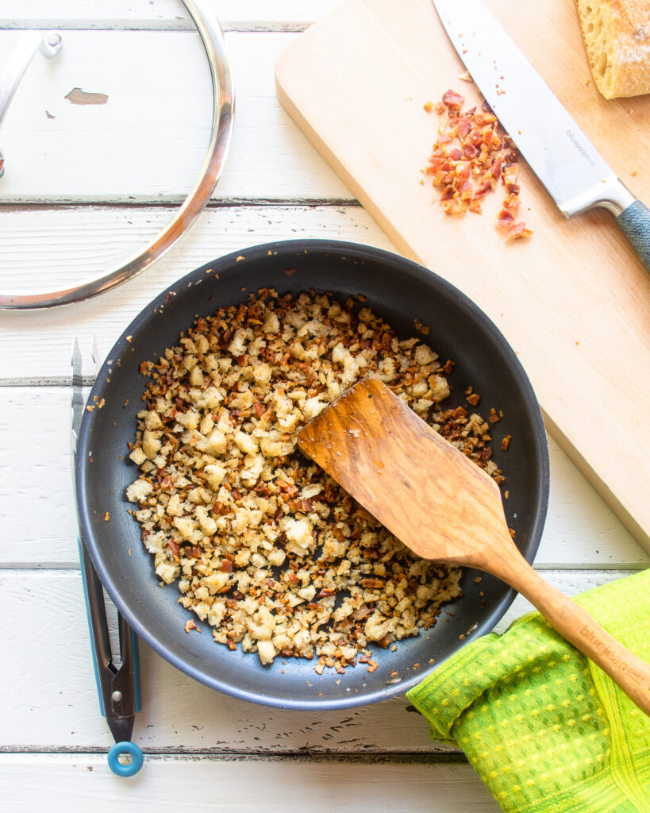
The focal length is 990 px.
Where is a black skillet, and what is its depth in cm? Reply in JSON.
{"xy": [398, 308], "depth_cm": 61.8}
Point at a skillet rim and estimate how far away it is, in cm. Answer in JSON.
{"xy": [348, 255], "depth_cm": 58.8}
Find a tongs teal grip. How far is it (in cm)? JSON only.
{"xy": [103, 662], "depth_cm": 60.4}
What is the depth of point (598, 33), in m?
0.608
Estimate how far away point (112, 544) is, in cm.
59.1
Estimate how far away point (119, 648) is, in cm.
62.3
